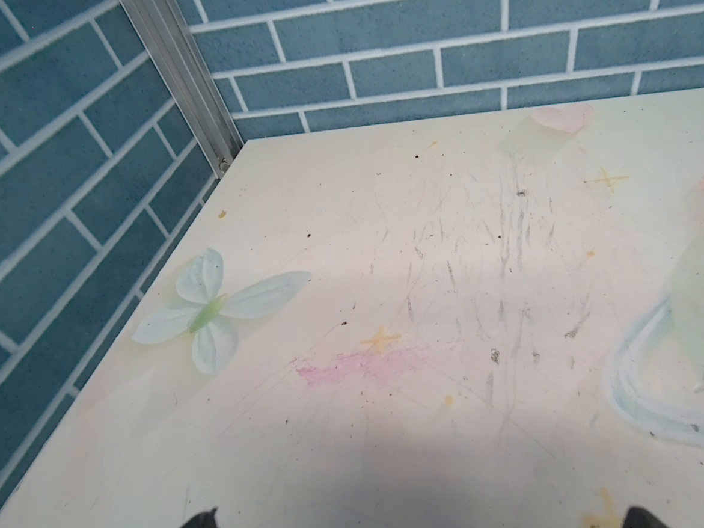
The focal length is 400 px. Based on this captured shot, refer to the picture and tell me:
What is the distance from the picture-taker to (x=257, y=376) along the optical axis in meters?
0.240

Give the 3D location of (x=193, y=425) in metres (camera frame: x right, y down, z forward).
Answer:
(-0.083, 0.082, 0.230)

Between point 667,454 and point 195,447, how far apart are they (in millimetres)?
224

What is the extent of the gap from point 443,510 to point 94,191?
36.8 centimetres

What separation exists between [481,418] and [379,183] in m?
0.210

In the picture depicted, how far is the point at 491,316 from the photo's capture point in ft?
0.721

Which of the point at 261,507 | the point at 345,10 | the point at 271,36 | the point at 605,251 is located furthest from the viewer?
the point at 271,36

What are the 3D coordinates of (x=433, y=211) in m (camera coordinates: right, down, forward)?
(0.062, -0.035, 0.299)

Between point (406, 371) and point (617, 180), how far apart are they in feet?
0.664

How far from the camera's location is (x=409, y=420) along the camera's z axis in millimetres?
192

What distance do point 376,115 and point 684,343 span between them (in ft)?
1.156

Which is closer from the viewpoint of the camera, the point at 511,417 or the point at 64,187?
the point at 511,417

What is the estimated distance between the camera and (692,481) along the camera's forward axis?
5.39 inches

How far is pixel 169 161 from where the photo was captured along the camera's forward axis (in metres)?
0.458

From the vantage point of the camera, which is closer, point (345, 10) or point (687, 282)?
point (687, 282)

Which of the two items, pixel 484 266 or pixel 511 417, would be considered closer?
pixel 511 417

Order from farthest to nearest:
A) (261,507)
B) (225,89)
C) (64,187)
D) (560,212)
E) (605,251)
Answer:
(225,89)
(64,187)
(560,212)
(605,251)
(261,507)

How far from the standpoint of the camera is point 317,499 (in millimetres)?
180

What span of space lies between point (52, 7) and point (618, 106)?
46.0 centimetres

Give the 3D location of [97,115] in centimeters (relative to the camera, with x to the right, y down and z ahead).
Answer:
(-21.0, -11.6, 39.5)

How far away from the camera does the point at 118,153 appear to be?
410 mm

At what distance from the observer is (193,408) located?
9.38 inches

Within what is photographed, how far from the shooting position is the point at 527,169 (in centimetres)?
30.4
